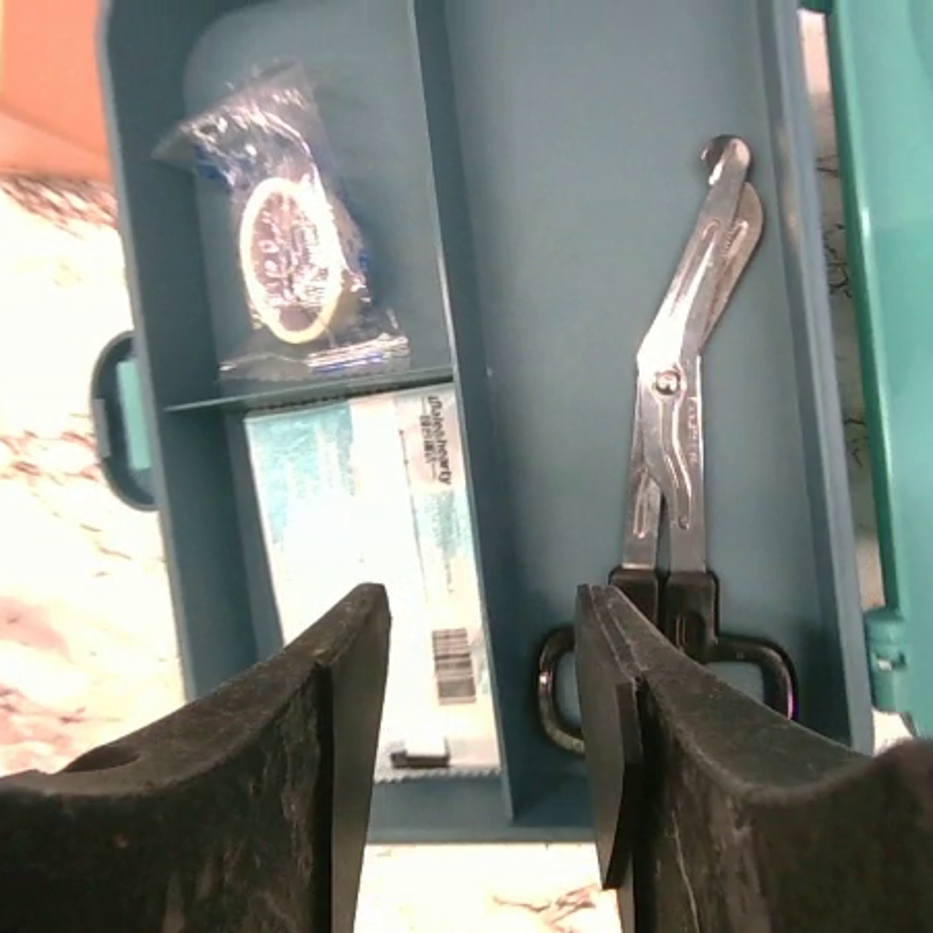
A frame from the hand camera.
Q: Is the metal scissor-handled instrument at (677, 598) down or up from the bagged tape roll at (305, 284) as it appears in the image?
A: down
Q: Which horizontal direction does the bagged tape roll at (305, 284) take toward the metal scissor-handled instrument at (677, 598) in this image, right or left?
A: right
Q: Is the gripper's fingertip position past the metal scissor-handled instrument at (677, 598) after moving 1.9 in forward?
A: yes
